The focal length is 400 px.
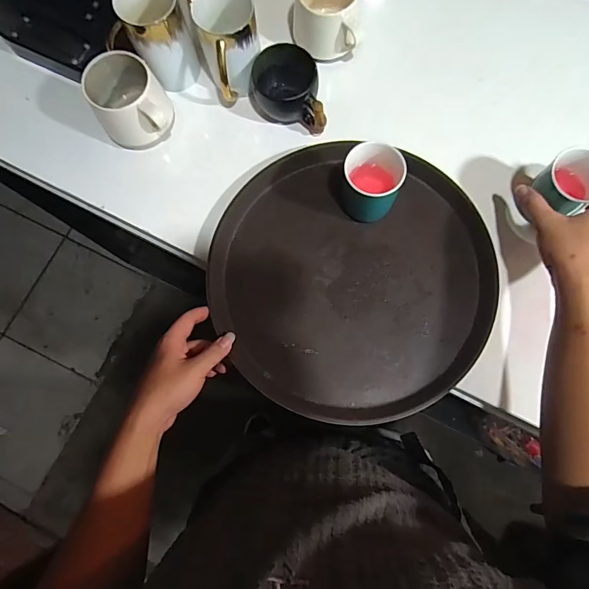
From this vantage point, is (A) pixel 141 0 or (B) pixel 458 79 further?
(B) pixel 458 79

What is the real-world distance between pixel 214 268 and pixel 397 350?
0.241 metres

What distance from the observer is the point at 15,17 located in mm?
560

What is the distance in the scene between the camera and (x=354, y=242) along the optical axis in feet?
1.645

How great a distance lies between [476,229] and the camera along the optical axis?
48.1cm

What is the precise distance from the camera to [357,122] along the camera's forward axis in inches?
25.48

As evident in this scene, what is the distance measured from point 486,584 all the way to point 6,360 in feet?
5.469

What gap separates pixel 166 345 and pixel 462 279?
0.353 m

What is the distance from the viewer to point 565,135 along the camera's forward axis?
53.1 cm

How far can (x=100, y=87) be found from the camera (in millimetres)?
505

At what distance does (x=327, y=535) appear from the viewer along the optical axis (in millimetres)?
261

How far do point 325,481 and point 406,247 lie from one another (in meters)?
0.294

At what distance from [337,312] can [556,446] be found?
0.260 m

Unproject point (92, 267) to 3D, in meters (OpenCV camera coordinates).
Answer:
(-0.727, -0.095, 1.491)

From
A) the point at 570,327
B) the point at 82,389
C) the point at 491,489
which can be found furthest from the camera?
the point at 82,389

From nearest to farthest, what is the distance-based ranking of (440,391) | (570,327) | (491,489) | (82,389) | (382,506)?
1. (382,506)
2. (570,327)
3. (440,391)
4. (491,489)
5. (82,389)

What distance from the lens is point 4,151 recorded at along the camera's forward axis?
576 mm

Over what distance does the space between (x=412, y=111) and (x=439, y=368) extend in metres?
0.399

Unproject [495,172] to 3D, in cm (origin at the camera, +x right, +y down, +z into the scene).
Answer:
(26.5, -16.0, 51.5)

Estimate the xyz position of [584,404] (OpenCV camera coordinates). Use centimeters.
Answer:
(26.3, 10.0, 34.1)

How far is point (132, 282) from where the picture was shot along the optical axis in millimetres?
1463

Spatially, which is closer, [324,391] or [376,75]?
[324,391]

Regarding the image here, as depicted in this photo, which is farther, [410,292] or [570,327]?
[410,292]
